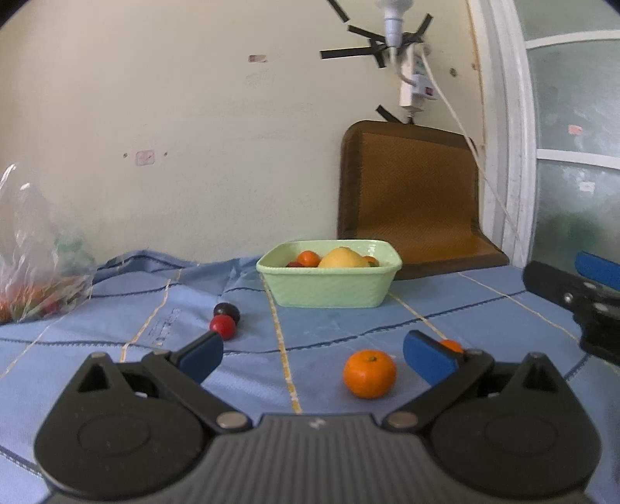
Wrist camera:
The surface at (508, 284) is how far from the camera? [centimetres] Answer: 38.4 centimetres
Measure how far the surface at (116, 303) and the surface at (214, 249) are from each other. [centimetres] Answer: 20.1 centimetres
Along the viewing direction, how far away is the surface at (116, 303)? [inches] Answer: 13.2 inches
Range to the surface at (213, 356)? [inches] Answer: 4.7 inches
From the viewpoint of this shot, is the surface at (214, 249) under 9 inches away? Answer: no
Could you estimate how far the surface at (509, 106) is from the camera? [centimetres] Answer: 51.7 centimetres
